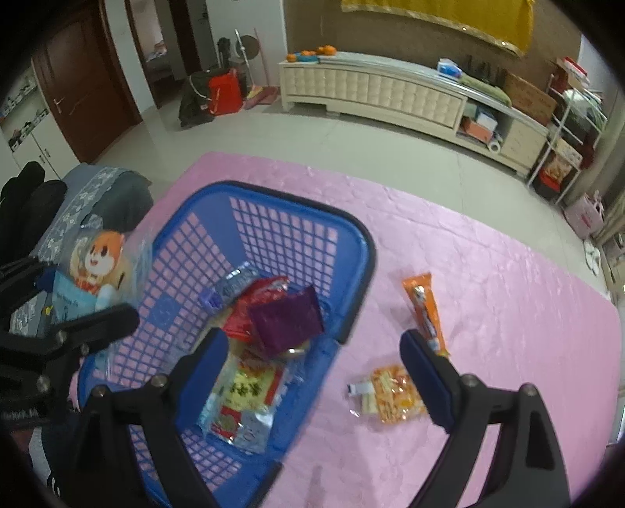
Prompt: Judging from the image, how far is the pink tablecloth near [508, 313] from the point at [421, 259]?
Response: 0.156 m

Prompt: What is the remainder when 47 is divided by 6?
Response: The remainder is 5.

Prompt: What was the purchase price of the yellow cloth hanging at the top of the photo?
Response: The purchase price of the yellow cloth cannot be determined from the photo.

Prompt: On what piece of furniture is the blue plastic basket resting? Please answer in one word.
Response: Table

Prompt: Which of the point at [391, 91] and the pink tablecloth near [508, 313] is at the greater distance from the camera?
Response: the point at [391, 91]

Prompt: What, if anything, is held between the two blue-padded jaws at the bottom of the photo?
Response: The two blue-padded jaws are open and do not appear to be holding anything.

